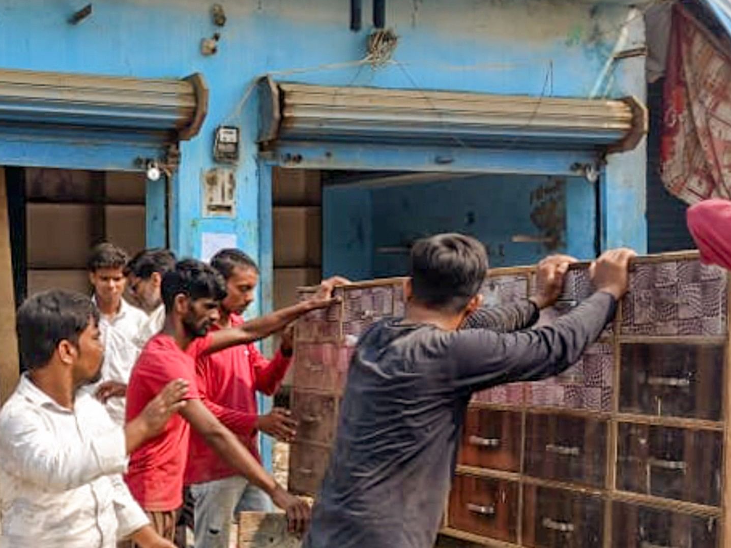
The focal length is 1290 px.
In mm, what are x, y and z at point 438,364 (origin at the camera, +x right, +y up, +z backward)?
(167, -215, -3117)

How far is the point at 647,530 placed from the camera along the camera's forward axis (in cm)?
357

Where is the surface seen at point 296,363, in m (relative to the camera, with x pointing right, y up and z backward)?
(-0.26, -0.34, -4.95)

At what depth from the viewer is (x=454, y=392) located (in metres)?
3.16

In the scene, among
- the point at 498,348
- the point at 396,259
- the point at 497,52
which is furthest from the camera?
the point at 396,259

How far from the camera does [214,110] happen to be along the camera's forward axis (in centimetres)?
825

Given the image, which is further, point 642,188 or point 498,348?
point 642,188

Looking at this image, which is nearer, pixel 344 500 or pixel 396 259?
pixel 344 500

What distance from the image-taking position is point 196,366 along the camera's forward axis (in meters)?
4.91

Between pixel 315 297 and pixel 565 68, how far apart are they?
18.1 ft

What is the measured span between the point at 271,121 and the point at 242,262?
2983mm

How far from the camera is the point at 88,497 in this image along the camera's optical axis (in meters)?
3.47

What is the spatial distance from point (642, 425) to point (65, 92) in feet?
15.8

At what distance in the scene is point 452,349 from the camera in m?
3.12

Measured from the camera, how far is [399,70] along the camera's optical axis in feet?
29.5

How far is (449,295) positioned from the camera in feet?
10.7

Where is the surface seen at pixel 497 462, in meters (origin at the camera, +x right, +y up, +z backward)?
(0.40, -0.58, -4.08)

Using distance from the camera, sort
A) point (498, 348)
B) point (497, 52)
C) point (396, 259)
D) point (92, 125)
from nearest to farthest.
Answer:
1. point (498, 348)
2. point (92, 125)
3. point (497, 52)
4. point (396, 259)

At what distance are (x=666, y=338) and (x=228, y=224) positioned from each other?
503 centimetres

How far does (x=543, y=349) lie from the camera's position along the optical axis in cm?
318

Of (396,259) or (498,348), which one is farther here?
(396,259)

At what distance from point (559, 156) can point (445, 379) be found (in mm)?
6755

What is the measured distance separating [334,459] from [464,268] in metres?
0.57
